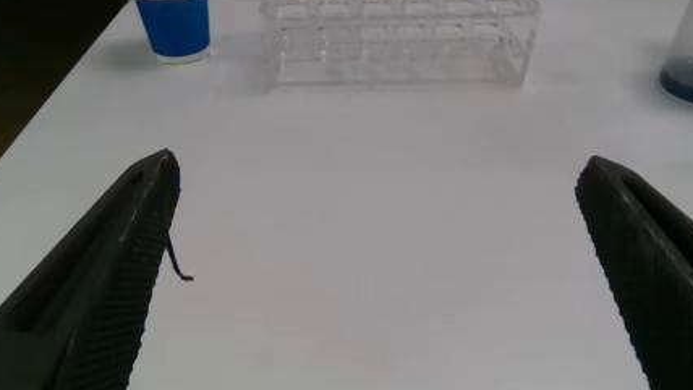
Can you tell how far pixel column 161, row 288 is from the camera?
0.308 meters.

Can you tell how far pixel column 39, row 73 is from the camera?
2.047 meters.

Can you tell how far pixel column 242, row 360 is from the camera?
0.274 meters.

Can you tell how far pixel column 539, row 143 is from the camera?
0.419 meters.

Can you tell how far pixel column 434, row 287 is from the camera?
0.311 meters.

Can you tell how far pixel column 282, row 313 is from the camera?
0.296 meters.

